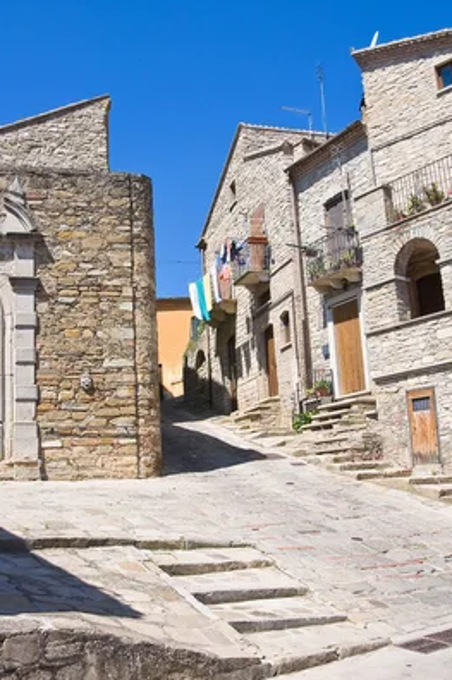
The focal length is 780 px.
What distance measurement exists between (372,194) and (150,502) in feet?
36.9

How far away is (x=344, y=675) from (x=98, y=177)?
33.4 feet

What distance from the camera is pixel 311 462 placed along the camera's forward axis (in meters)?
15.0

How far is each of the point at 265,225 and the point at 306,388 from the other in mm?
5911

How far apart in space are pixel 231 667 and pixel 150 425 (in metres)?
7.99

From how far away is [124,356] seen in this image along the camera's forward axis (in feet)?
42.1

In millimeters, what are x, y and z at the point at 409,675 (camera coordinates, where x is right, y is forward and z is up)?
(1132, 4885, -2072)

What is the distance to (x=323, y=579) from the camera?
728 centimetres

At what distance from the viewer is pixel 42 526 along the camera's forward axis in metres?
7.82

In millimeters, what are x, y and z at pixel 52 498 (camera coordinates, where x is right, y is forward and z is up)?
(-2223, 9928, -2034)

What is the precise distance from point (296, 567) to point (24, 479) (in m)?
5.63

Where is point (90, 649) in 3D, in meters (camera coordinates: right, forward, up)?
(-0.76, 4.37, -1.74)

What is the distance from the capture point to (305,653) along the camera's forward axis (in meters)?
5.35

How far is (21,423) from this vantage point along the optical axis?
473 inches

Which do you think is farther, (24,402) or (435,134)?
(435,134)

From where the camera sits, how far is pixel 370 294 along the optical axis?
59.6 feet

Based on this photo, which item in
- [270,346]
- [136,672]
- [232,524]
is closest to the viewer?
[136,672]

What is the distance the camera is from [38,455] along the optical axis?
473 inches

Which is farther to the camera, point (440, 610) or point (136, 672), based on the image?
point (440, 610)

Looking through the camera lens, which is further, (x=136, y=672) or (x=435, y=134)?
(x=435, y=134)

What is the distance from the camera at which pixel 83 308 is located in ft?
42.1

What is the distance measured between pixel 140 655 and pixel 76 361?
8.42m

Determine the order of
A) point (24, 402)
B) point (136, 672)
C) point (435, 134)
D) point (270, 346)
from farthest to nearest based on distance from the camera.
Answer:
1. point (270, 346)
2. point (435, 134)
3. point (24, 402)
4. point (136, 672)
